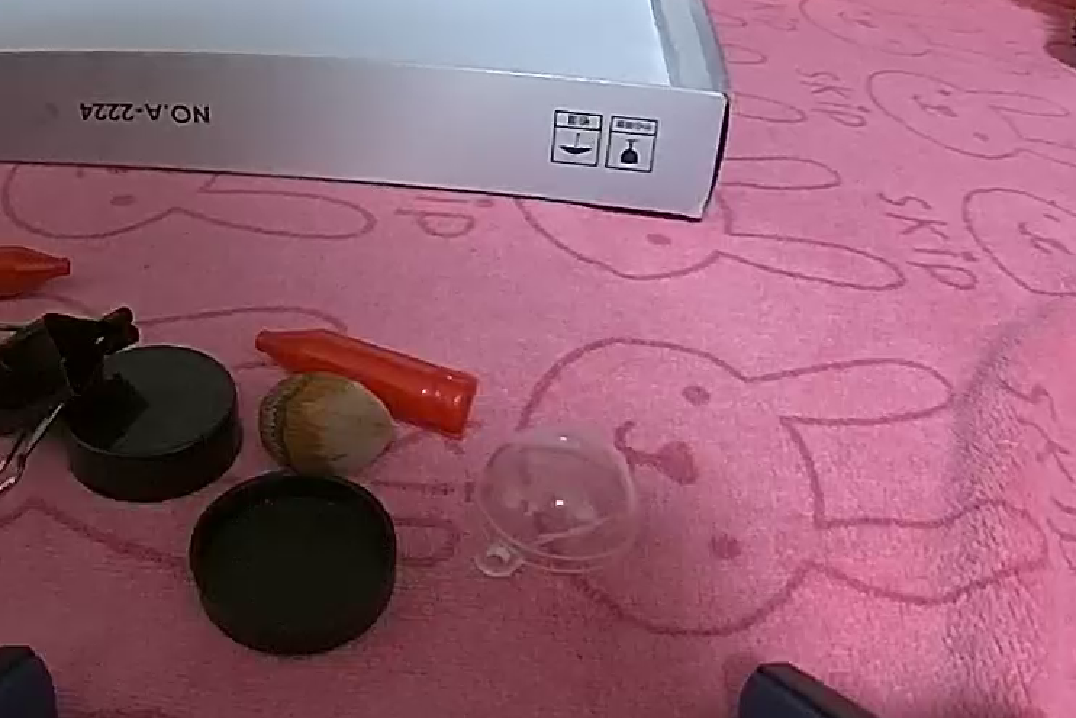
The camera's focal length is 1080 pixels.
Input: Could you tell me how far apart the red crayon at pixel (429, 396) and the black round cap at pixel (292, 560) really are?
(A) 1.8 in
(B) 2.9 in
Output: A
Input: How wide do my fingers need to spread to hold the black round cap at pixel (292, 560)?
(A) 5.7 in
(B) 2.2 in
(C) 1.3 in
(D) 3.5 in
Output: C
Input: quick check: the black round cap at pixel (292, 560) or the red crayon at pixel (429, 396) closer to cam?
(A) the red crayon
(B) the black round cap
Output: B
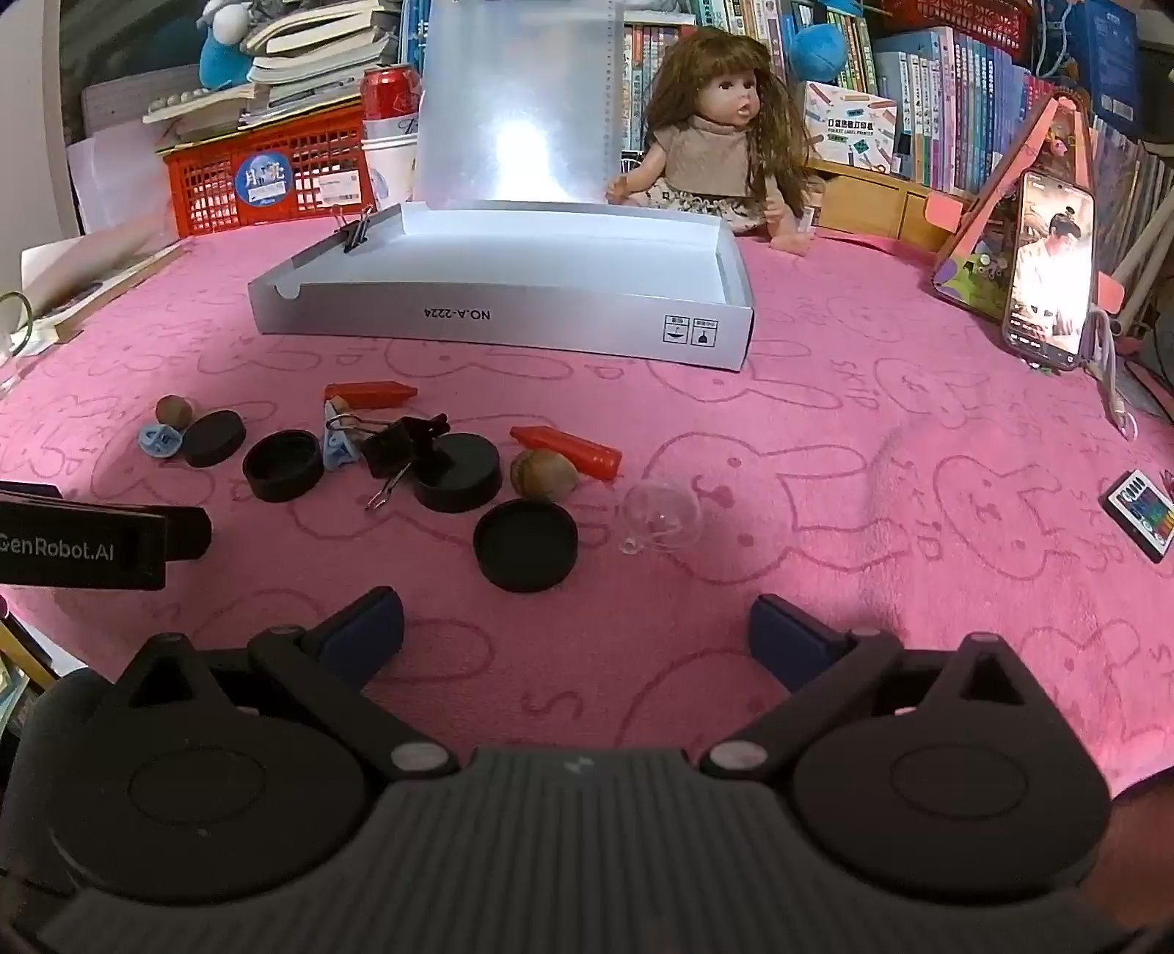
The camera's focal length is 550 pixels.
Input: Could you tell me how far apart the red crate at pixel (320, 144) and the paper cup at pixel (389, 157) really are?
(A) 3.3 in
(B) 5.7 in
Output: B
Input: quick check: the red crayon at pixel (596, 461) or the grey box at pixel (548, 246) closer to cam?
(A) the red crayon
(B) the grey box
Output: A
